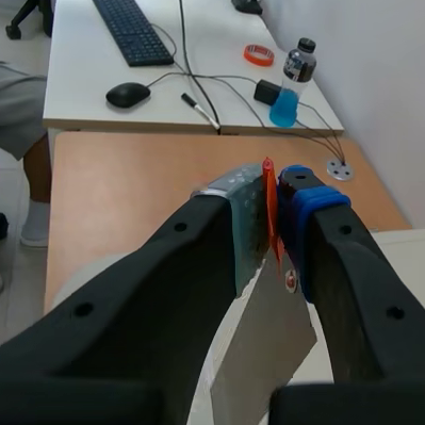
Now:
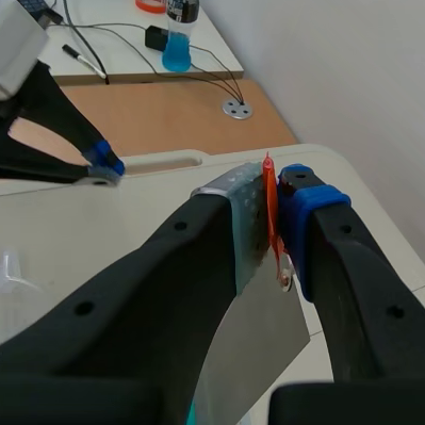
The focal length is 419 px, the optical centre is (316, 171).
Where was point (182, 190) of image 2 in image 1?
hidden
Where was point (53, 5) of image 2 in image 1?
[174, 54]
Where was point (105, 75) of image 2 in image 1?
[219, 125]
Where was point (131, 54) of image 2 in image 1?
[242, 107]
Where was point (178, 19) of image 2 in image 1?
[294, 79]
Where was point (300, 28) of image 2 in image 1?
[415, 97]
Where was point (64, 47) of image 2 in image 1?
[183, 95]
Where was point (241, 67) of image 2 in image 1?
[341, 126]
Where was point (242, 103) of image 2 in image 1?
[343, 164]
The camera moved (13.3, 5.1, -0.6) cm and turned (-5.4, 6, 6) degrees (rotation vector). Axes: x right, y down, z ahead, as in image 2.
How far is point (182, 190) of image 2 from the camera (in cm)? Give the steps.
Same point in image 1: hidden, so can't triangulate
Depth ≈ 50.5 cm
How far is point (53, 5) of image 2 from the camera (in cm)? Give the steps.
Same point in image 1: (174, 54)
Lens distortion: too large to triangulate
Depth ≈ 103.5 cm
